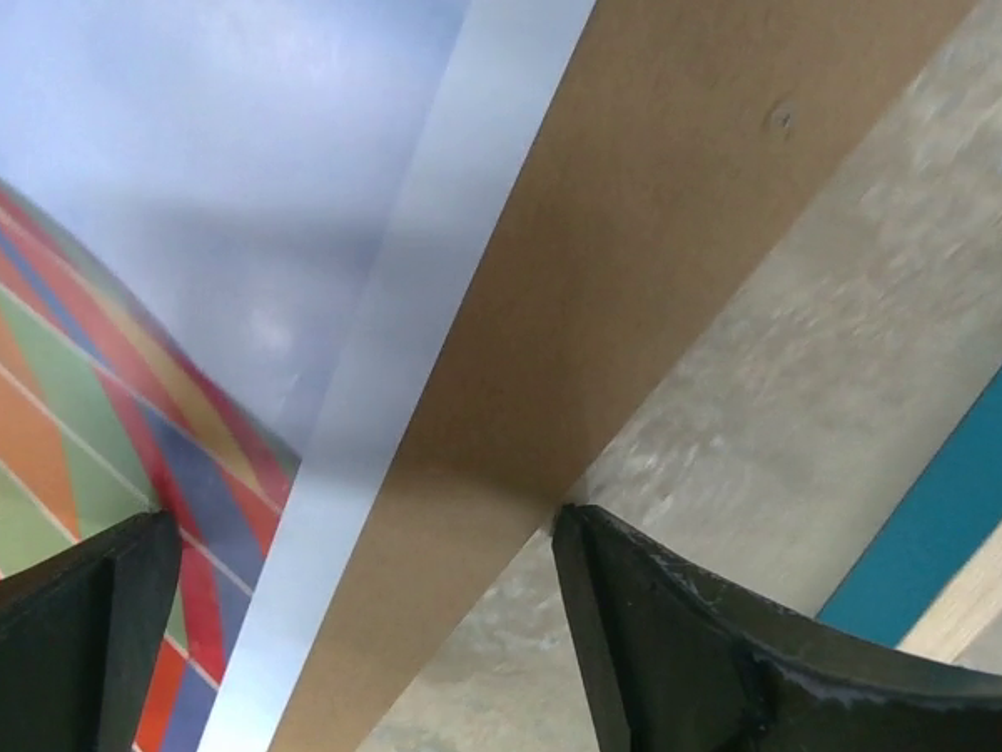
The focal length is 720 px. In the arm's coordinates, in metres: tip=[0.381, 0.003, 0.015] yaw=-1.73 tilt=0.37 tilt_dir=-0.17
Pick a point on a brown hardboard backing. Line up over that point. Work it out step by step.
Brown hardboard backing: pixel (727, 89)
Spot straight below the gripper: (369, 517)
Offset right in the picture ≈ 0.058 m
Offset up in the picture ≈ 0.083 m
Picture right, in the arm's axes = (cos(yaw), sin(yaw)) = (cos(-1.73), sin(-1.73)) = (-0.159, -0.987)
Picture up, in the arm's axes = (-sin(yaw), cos(yaw)) = (0.987, -0.159)
Move = offset right × picture right + offset up × picture up = 0.058 × (-0.159, -0.987) + 0.083 × (0.987, -0.159) = (0.073, -0.070) m
Goal = tip + move = (0.381, 0.003) + (0.073, -0.070) = (0.454, -0.067) m
Length of the move = √(0.073² + (-0.070)²) = 0.101 m
Lined up before moving (within 0.02 m)? 0.101 ≥ 0.02, so no
